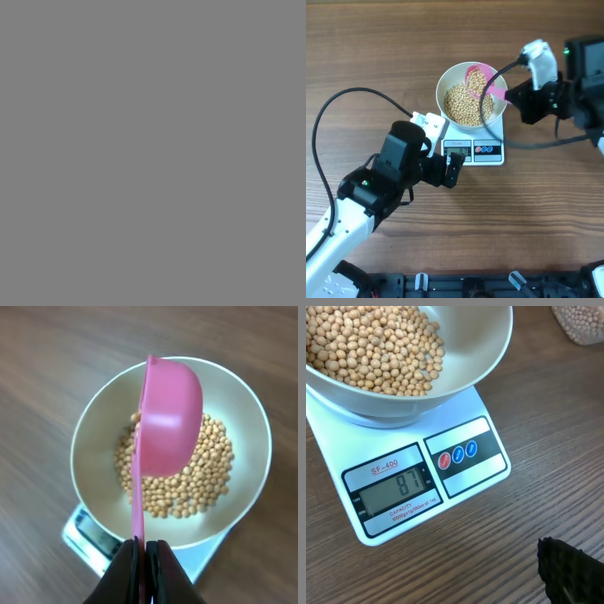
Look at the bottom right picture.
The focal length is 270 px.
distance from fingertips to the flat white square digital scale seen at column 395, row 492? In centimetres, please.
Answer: 12.1 centimetres
